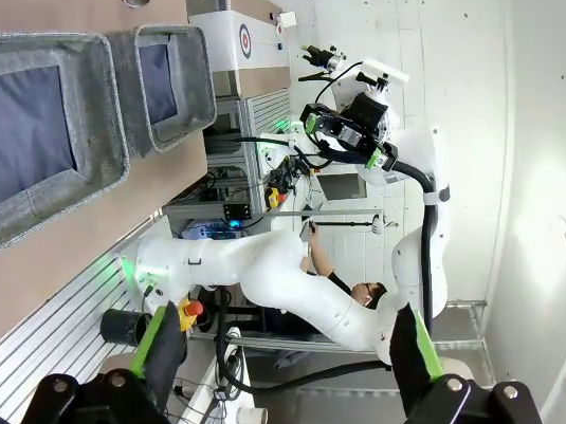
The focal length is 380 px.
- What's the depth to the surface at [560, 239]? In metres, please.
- 2.021 metres.
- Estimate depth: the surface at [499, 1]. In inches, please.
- 90.5 inches.
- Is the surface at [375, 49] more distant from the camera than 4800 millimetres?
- Nope.
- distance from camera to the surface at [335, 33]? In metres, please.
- 2.611 metres.
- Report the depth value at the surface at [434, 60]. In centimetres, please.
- 256.2 centimetres.
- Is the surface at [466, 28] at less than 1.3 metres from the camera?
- Nope.
